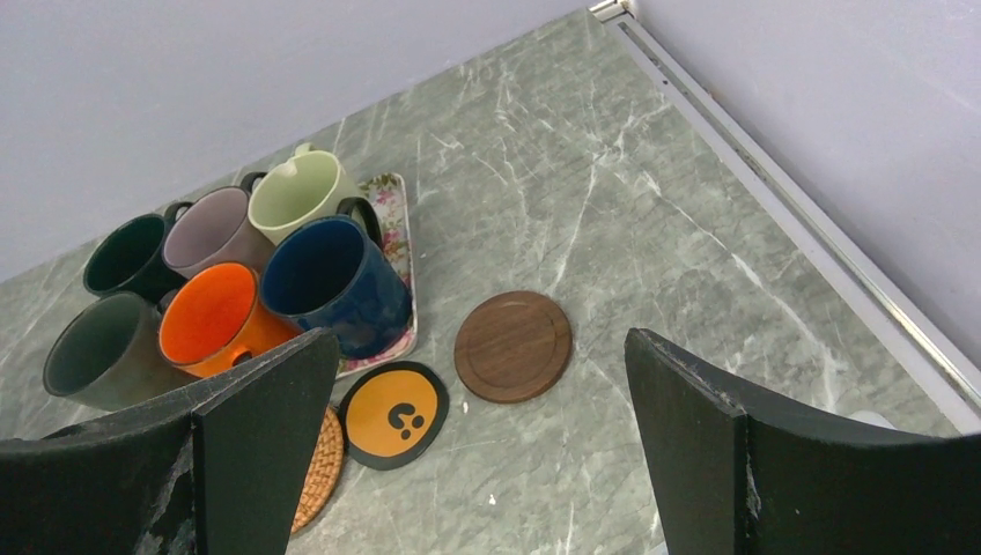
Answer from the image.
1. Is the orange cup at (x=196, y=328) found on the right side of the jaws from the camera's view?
no
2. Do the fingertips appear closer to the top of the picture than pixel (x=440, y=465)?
yes
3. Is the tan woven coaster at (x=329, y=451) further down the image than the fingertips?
yes
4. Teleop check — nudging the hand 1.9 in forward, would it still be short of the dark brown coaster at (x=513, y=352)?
yes
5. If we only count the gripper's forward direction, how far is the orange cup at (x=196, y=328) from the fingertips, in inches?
5.5 in
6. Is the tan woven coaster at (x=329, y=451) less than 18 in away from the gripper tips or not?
yes
